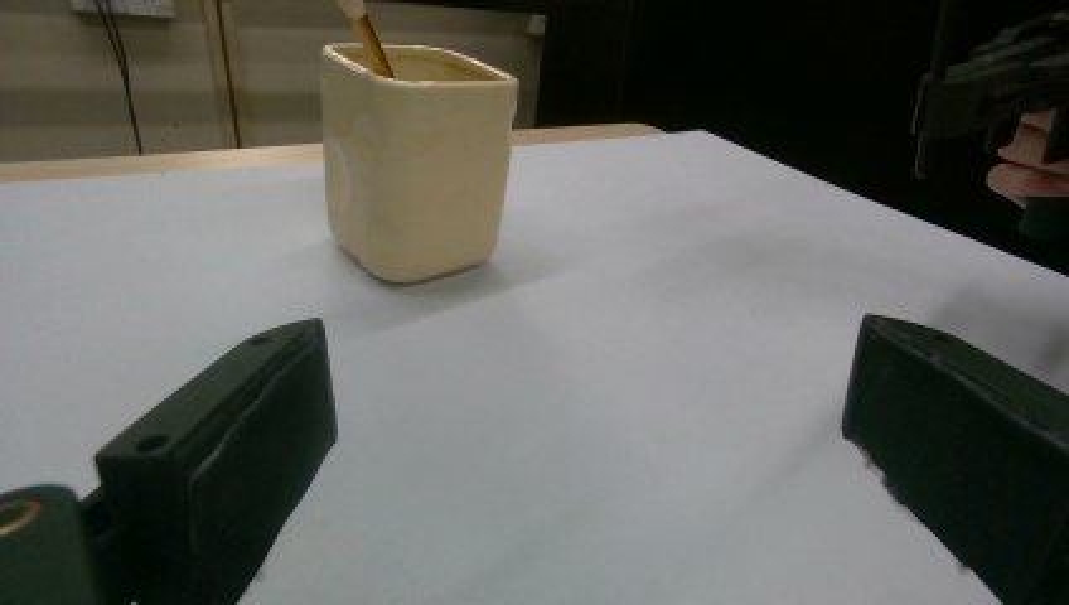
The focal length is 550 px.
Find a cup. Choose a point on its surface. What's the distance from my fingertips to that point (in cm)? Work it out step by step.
Where the fingertips would meet: pixel (581, 338), depth ≈ 11.4 cm
Cup: pixel (417, 165), depth ≈ 26.2 cm
Ahead = object depth − fingertip depth = 26.2 − 11.4 = 14.8 cm
Right of the fingertips ≈ -6.6 cm
Down from the fingertips ≈ -7.3 cm
Total distance = √(ahead² + right² + down²) = √(14.8² + (-6.6)² + (-7.3)²) = 17.8 cm
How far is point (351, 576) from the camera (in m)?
0.17
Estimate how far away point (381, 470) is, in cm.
20.2
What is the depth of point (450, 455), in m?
0.21
